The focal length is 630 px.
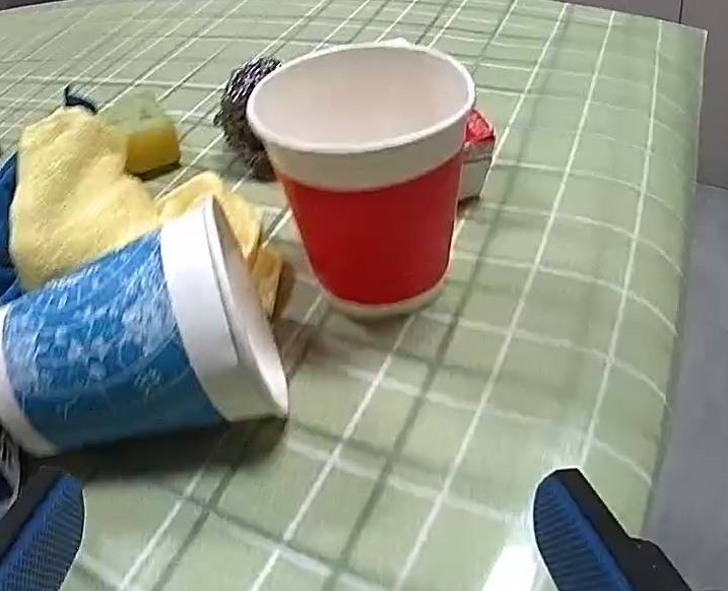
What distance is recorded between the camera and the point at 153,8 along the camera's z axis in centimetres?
50.7

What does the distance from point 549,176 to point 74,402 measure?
217mm

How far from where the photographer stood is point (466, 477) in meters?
0.18

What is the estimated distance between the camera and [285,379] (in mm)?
210

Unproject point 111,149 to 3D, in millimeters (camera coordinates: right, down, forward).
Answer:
(-105, -62, 242)

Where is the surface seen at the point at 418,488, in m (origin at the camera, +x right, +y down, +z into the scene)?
(0.017, 0.057, 0.178)

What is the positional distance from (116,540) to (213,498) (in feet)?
0.11

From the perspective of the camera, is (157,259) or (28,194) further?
(28,194)

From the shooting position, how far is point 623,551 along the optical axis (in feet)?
0.28

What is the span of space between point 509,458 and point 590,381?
0.04 metres

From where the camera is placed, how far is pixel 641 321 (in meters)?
0.21

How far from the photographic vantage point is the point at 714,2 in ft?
3.92

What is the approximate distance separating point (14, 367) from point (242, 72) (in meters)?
0.19

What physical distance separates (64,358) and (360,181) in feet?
0.32

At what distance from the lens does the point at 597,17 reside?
0.40 meters

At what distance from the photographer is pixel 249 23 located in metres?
0.44

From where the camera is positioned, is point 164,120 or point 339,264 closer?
point 339,264

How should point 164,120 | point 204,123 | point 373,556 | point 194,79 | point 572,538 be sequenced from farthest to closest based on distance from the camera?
point 194,79 > point 204,123 > point 164,120 > point 373,556 > point 572,538

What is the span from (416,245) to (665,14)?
145.9cm

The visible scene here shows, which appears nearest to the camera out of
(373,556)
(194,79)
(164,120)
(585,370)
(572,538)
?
(572,538)

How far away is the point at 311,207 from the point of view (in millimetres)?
191

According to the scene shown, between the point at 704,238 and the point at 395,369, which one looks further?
the point at 704,238

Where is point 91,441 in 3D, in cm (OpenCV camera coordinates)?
(-8.3, 4.5, 17.4)
